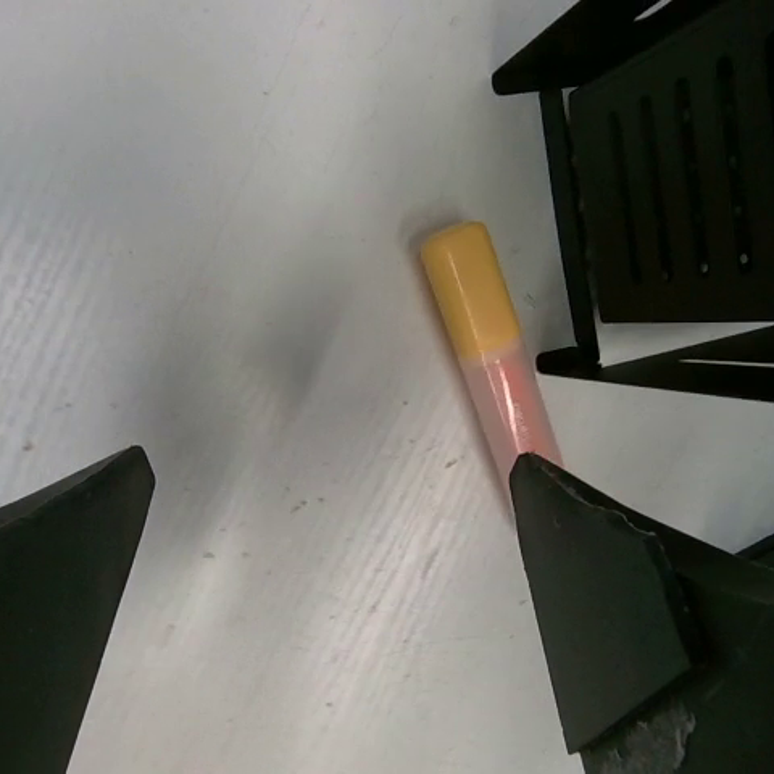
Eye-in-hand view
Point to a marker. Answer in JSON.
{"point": [484, 339]}
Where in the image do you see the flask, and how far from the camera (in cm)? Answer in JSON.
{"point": null, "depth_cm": null}
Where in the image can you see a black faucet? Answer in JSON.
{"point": null}
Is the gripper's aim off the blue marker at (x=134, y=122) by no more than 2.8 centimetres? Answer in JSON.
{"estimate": null}
